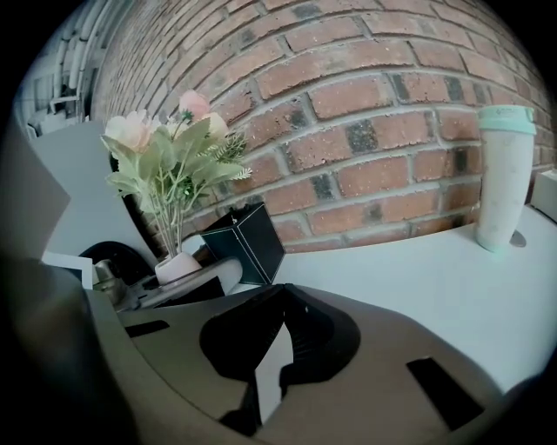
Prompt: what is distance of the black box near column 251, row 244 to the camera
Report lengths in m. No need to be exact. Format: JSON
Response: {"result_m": 0.18}

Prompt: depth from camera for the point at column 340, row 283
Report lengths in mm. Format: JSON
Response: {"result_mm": 164}

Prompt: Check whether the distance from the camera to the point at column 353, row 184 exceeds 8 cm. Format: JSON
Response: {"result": true}

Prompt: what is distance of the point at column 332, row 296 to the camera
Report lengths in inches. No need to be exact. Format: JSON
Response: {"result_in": 3}

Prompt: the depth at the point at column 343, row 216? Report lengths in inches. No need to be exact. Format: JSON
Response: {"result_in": 8}

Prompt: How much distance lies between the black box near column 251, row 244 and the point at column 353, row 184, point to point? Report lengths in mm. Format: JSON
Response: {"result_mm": 174}

